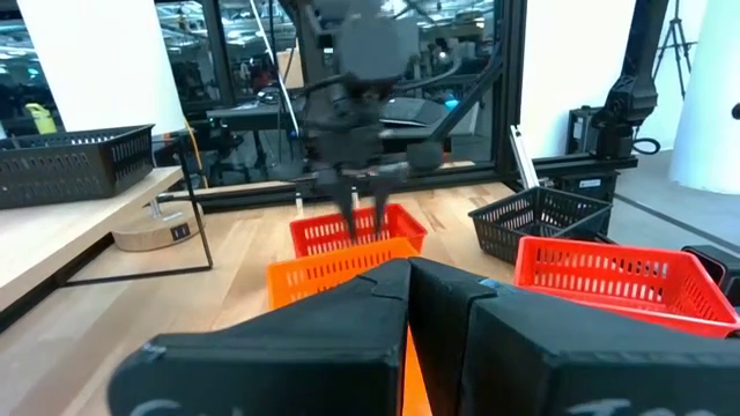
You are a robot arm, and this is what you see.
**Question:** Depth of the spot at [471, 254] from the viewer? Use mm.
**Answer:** Approximately 494 mm.

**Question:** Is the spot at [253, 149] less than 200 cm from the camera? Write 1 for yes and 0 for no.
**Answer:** 0

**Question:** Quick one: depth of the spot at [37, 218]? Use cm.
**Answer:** Somewhere near 30.2 cm.

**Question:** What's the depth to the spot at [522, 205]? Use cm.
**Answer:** It's roughly 53.5 cm from the lens.

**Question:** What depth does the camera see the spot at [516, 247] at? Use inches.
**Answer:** That's 17.6 in.

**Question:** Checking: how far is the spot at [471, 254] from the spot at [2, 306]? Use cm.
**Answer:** I'd say 44.2 cm.

